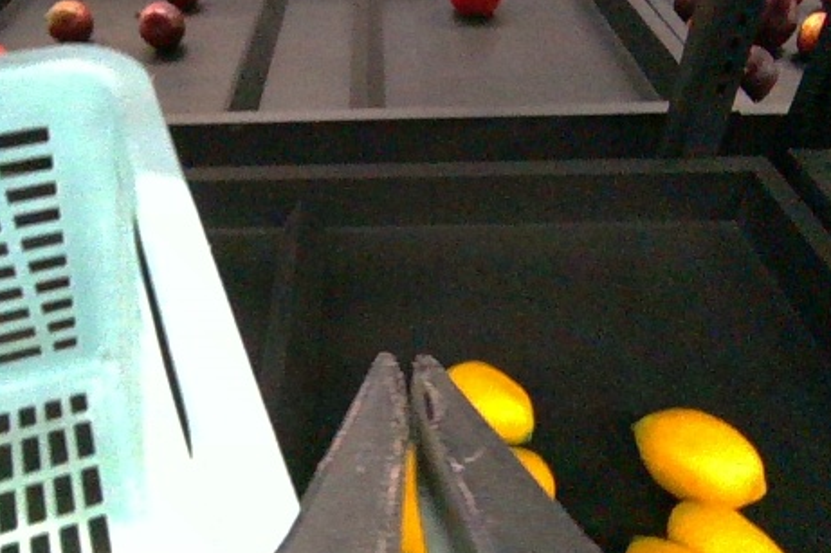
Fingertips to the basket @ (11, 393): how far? 0.341 meters.
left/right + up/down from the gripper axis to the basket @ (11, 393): Left 0.185 meters and down 0.200 meters.
